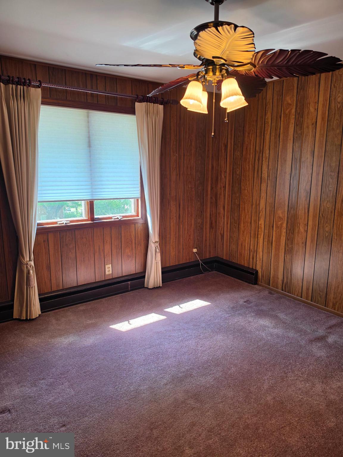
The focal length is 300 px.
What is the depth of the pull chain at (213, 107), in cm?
183.3
